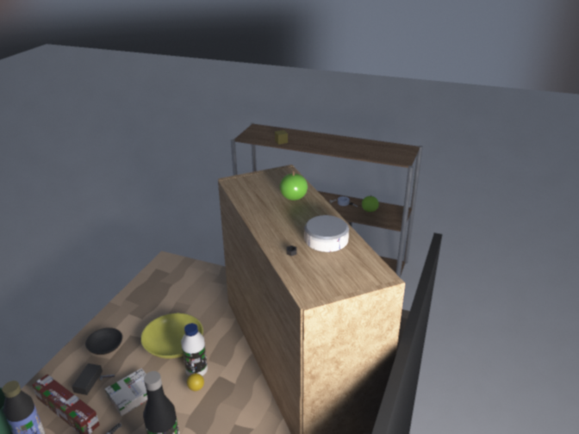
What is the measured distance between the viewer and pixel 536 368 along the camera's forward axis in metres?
2.092

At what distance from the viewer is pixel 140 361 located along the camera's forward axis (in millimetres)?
1308

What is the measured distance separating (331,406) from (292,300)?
0.264m

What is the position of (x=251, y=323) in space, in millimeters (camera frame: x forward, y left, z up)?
(1275, 90, -250)

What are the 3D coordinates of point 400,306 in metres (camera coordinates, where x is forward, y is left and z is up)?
(0.982, -0.198, -0.161)

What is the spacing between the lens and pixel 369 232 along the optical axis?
2.900m

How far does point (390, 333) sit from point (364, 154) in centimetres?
136.6

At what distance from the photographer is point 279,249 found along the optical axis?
104.5 cm

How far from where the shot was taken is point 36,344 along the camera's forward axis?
220.2 centimetres

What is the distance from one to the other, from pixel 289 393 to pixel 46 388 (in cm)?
54.5

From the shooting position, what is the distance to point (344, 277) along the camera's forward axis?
0.969 m

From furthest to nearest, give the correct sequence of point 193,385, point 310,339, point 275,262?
1. point 193,385
2. point 275,262
3. point 310,339

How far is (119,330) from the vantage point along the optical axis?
1.400 meters

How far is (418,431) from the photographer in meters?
1.851

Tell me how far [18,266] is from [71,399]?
5.734ft

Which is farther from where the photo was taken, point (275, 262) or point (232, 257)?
point (232, 257)

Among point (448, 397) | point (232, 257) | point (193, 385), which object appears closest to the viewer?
point (193, 385)

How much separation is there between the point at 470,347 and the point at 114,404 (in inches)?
58.60

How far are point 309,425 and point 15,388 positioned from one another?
566 mm

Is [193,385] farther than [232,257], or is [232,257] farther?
[232,257]

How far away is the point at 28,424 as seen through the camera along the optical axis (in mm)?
1054

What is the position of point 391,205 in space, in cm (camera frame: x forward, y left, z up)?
(252.4, -46.9, 5.3)
